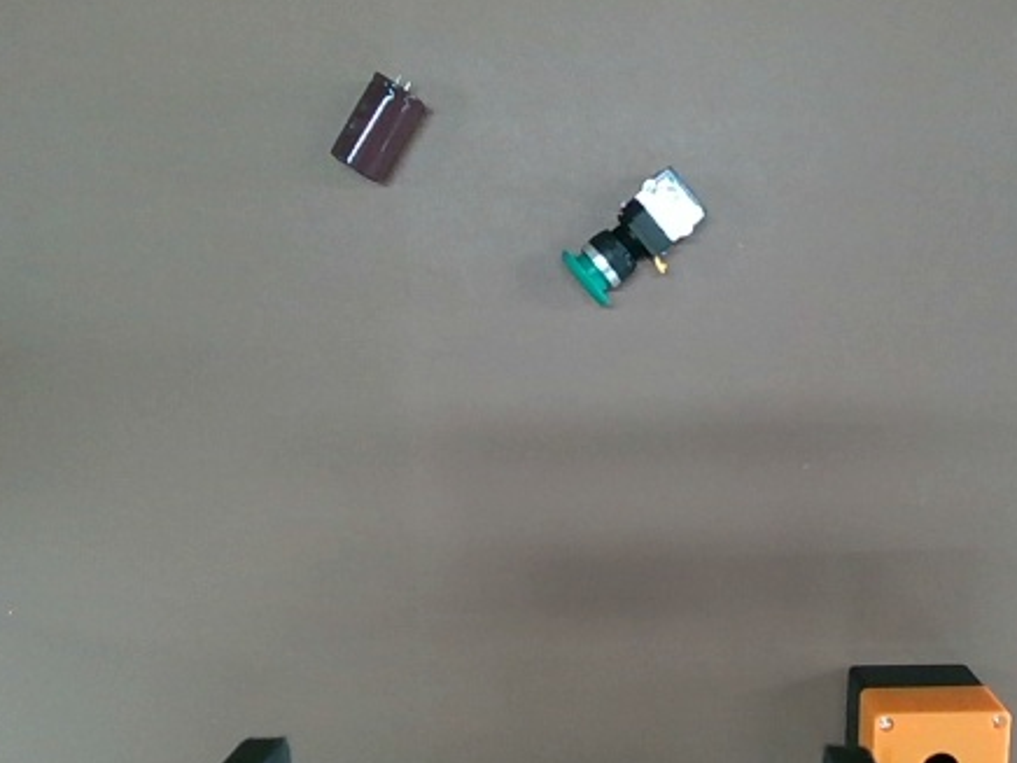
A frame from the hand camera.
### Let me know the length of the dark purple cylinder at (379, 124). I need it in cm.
5.3 cm

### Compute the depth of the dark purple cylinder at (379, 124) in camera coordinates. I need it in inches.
19.0 in

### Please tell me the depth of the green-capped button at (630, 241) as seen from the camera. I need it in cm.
49.4 cm

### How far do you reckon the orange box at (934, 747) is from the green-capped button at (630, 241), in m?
0.329 m

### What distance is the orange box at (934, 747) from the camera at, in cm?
50.4 cm

